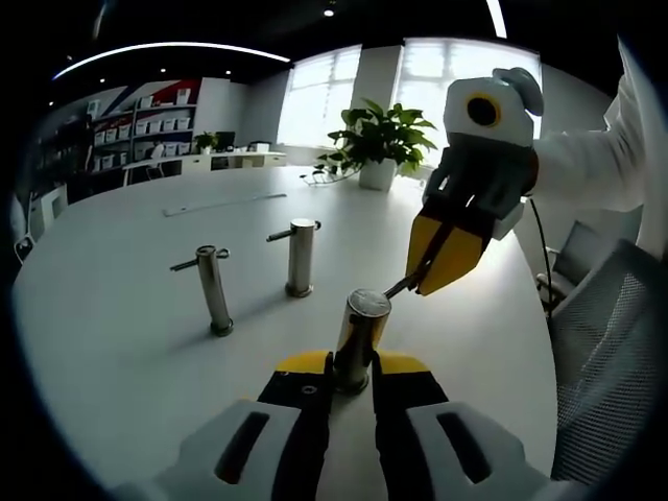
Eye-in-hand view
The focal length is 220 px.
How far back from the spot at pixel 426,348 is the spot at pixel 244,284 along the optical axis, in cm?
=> ~3.4 cm.
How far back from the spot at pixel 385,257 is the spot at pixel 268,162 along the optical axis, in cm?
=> ~268.4 cm.
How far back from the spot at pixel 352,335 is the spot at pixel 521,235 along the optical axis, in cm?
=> ~164.7 cm.
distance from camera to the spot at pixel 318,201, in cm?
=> ~50.2 cm.
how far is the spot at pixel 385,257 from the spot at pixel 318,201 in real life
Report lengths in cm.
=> ~27.2 cm.
